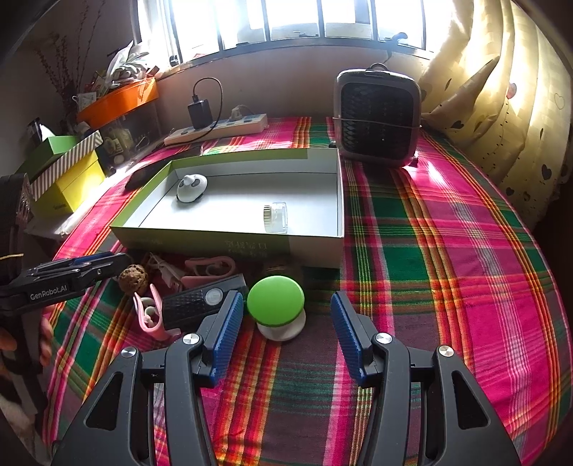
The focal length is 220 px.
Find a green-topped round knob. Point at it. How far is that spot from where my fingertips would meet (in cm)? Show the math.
Where the fingertips would meet: pixel (286, 301), depth ≈ 12.9 cm
Green-topped round knob: pixel (276, 296), depth ≈ 12.3 cm
Ahead = object depth - fingertip depth = 12.3 - 12.9 = -0.6 cm
Right of the fingertips ≈ -0.6 cm
Down from the fingertips ≈ -0.4 cm
Distance = √(ahead² + right² + down²) = √((-0.6)² + (-0.6)² + (-0.4)²) = 0.9 cm
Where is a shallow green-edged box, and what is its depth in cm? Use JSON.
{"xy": [229, 247], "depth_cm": 16.5}
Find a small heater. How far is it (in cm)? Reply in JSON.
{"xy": [376, 118], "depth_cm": 22.7}
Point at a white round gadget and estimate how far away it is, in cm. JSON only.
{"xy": [192, 187], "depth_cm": 24.9}
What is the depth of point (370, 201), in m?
0.223
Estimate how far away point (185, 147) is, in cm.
43.6
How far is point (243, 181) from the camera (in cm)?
26.9
